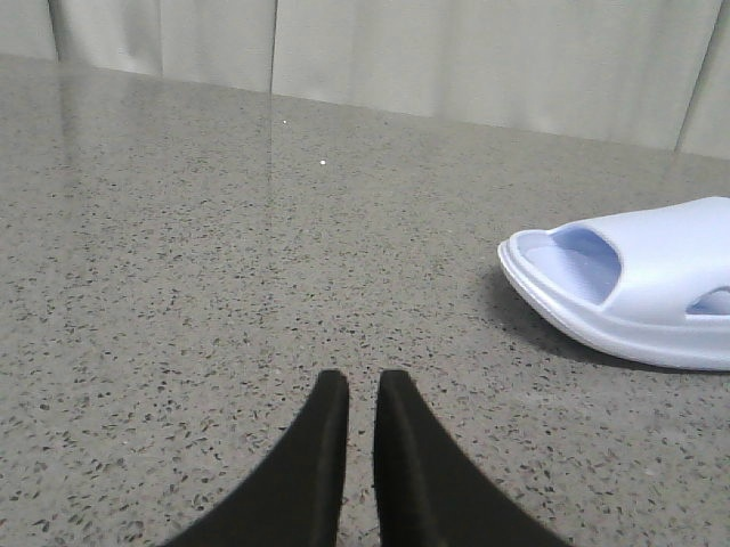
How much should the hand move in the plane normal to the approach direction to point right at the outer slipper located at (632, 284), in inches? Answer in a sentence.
You'd move 4.7in right and 1.1in down.
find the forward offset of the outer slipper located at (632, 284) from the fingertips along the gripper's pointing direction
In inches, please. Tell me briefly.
Close to 5.0in.
